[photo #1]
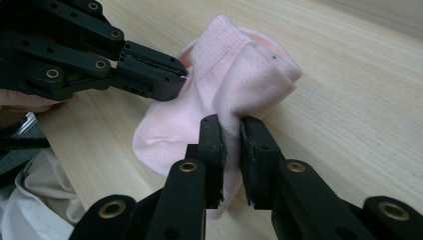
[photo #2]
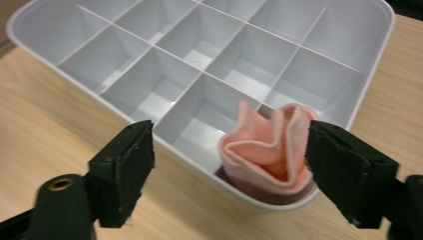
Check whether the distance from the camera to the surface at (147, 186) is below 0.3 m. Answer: Yes
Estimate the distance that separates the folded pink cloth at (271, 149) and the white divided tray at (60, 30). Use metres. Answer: 0.263 m
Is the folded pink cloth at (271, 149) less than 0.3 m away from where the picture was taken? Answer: Yes
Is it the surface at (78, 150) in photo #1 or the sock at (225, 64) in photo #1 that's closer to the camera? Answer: The sock at (225, 64) in photo #1
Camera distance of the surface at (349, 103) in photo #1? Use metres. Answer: 0.123 m
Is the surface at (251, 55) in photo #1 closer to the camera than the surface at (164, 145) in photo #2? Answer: Yes
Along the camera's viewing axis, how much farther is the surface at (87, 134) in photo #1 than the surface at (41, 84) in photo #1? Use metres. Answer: 0.067 m
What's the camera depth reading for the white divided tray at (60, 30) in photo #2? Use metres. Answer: 0.243 m
